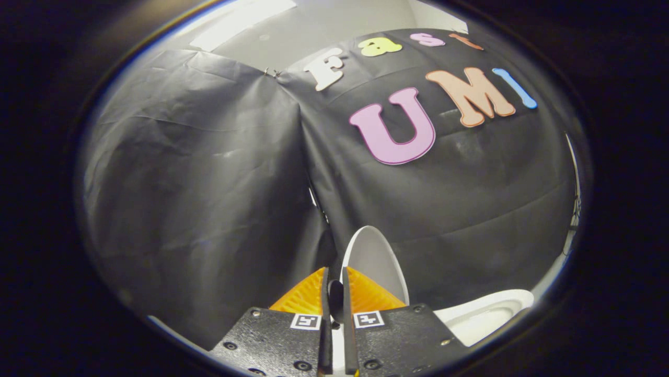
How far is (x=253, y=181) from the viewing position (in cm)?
45.8

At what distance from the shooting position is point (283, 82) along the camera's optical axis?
0.979m

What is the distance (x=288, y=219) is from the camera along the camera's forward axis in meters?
0.495

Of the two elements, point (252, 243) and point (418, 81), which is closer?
point (252, 243)

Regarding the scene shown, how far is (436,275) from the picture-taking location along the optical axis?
1.470 feet

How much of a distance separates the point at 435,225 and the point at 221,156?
0.738m

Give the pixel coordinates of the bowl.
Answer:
(486,314)

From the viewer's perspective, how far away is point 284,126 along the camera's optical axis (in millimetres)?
673

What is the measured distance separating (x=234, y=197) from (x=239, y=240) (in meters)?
0.135

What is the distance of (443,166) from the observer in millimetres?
475

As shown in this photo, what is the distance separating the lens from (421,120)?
51.1 cm

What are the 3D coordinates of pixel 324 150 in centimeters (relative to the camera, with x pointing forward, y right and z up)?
(73.1, -6.5, 21.0)

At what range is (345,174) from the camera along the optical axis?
679mm

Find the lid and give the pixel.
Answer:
[376,256]

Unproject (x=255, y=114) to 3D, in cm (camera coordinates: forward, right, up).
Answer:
(62.5, -38.6, 40.3)

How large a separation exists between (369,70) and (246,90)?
691 mm

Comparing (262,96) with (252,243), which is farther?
(262,96)

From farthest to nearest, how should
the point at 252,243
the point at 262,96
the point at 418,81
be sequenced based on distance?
1. the point at 262,96
2. the point at 418,81
3. the point at 252,243

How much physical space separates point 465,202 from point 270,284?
626 millimetres
